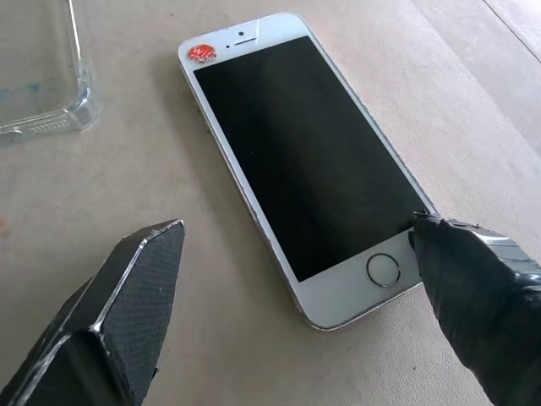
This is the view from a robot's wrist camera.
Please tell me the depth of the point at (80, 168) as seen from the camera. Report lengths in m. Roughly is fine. 0.11 m.
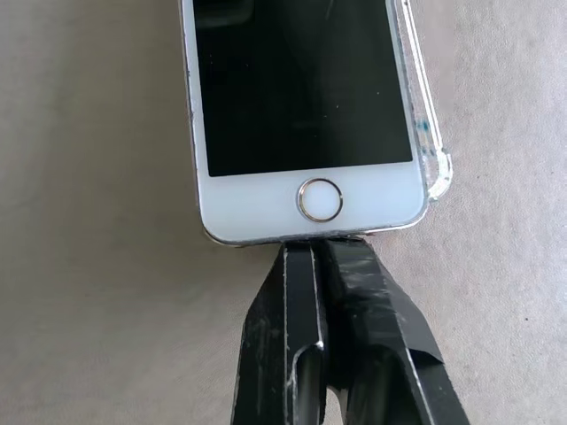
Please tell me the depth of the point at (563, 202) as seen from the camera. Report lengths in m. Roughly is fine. 0.11 m.
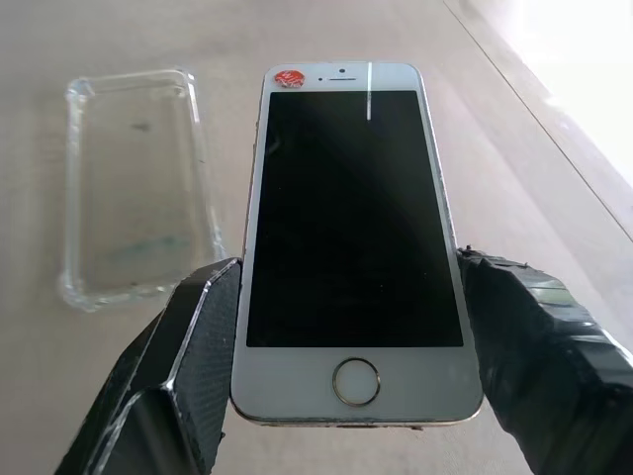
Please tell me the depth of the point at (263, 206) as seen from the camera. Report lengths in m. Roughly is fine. 0.11 m.
